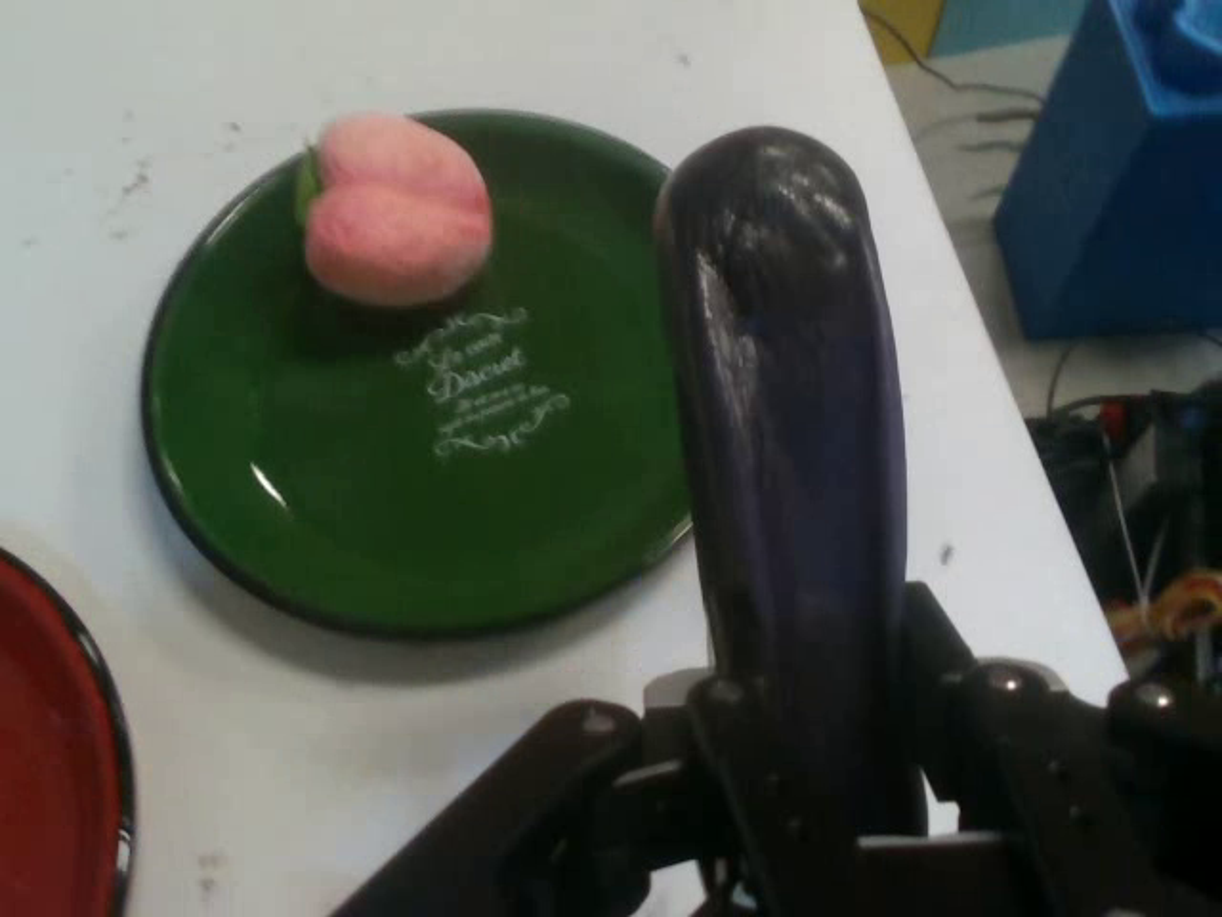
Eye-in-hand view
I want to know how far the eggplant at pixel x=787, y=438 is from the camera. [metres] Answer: ~0.174 m
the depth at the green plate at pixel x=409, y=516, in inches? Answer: ~16.1 in
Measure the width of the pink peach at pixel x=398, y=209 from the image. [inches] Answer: ~2.7 in
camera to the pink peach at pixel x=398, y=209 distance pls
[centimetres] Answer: ~41.8 cm
